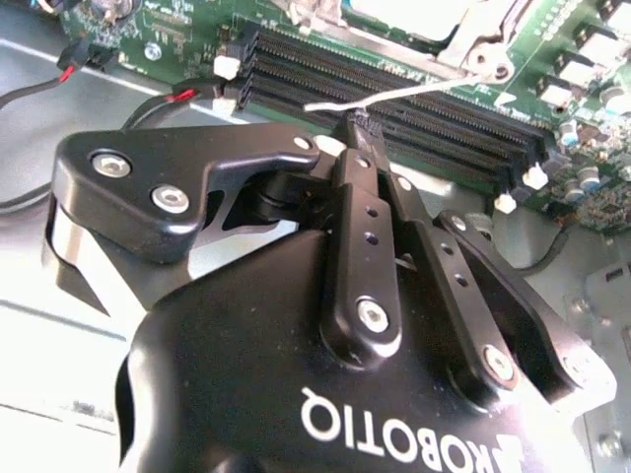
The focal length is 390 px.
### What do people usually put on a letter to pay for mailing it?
A postage stamp

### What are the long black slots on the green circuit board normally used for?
They are normally used to hold memory modules for a computer.

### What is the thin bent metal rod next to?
The thin bent metal rod is next to the tip of the black gripper.

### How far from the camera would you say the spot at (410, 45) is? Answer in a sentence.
Looking through the camera, the spot at (410, 45) is about 5.9 in away.

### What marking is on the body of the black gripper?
White lettering that reads ROBOTIQ

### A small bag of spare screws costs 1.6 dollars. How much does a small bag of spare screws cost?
A small bag of spare screws costs 1.6 dollars.

